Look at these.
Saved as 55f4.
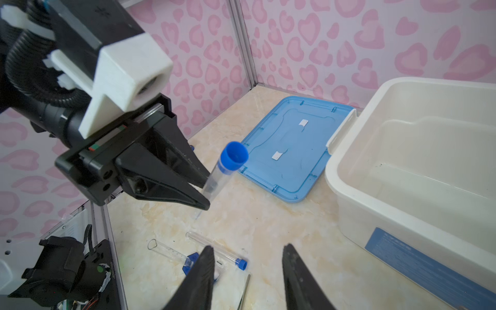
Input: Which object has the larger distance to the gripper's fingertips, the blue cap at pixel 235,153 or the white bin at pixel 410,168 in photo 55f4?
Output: white bin
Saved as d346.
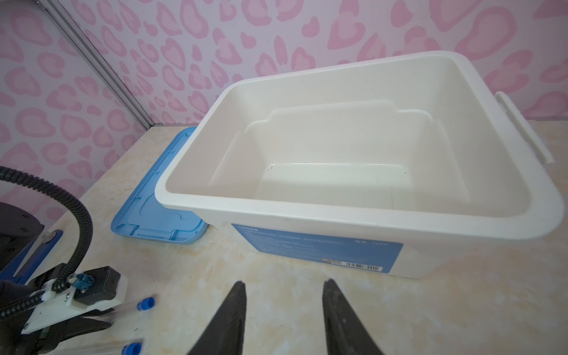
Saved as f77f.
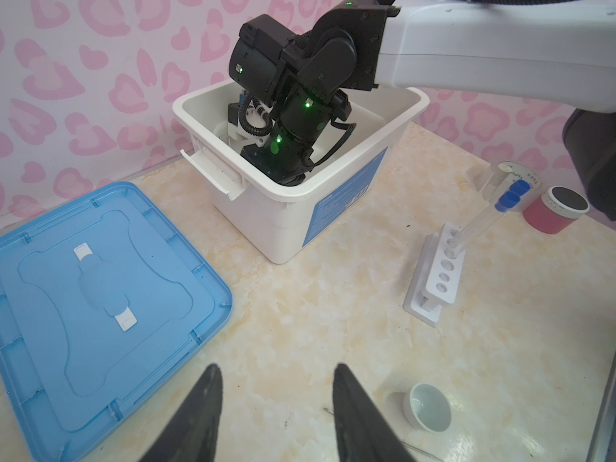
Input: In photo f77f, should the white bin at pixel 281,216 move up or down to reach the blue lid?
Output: down
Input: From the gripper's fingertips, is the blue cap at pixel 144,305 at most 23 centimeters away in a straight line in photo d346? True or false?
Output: false
